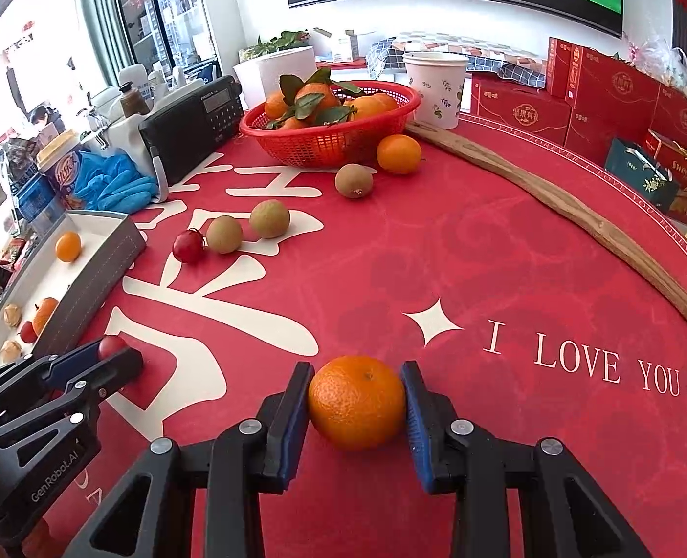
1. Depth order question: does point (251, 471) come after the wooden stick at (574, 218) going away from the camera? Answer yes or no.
No
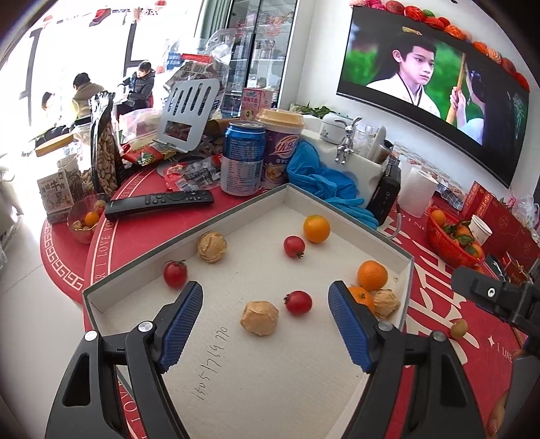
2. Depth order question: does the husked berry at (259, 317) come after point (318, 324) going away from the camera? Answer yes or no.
No
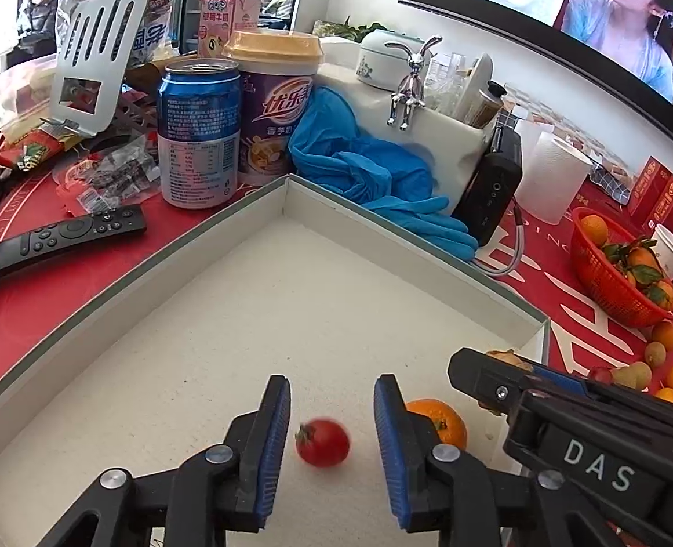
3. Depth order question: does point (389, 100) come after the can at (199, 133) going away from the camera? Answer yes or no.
Yes
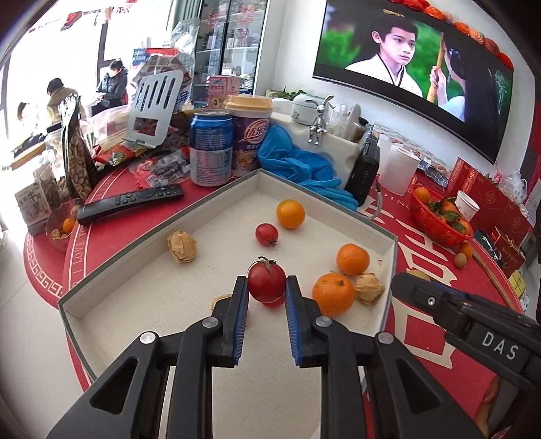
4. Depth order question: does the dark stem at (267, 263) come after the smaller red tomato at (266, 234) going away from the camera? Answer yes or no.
No
